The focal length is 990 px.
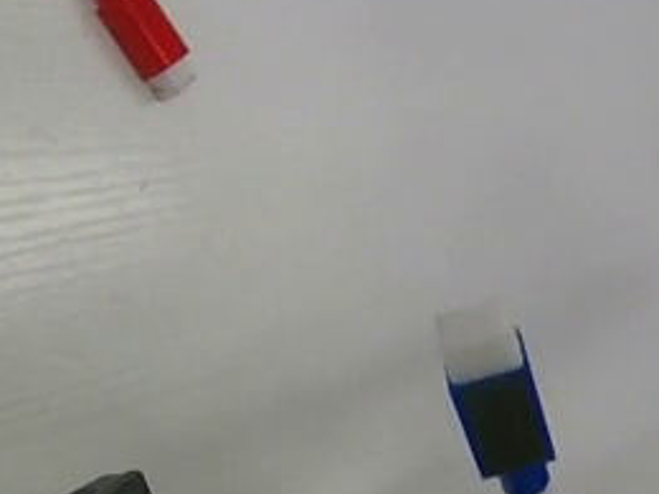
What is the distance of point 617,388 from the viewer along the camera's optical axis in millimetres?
462

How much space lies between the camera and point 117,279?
0.960ft

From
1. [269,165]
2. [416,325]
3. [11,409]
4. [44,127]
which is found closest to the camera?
[11,409]

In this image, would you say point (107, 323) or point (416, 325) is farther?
point (416, 325)

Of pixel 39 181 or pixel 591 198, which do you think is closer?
pixel 39 181

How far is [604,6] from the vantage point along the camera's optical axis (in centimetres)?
50.0

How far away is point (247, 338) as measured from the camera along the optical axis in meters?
0.320

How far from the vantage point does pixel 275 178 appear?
338mm

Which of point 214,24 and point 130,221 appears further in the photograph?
point 214,24

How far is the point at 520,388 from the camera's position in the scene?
0.147 metres

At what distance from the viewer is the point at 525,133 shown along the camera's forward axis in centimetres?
43.9

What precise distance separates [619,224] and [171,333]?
0.265m

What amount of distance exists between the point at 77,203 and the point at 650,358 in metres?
0.311

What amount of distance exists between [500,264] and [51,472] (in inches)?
8.31

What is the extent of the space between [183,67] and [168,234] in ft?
0.172

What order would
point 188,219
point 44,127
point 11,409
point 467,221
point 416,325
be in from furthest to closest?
point 467,221
point 416,325
point 188,219
point 44,127
point 11,409

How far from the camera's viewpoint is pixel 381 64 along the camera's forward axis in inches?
15.02

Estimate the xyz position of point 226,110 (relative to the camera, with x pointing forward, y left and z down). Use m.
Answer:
(0.329, 0.032, -0.042)

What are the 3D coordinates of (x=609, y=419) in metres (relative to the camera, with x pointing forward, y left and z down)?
(0.453, -0.132, 0.081)

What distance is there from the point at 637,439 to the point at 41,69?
0.323 meters

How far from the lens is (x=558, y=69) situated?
0.463 m

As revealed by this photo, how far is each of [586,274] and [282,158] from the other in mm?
183

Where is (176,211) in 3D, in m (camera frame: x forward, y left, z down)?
(0.310, 0.045, -0.010)
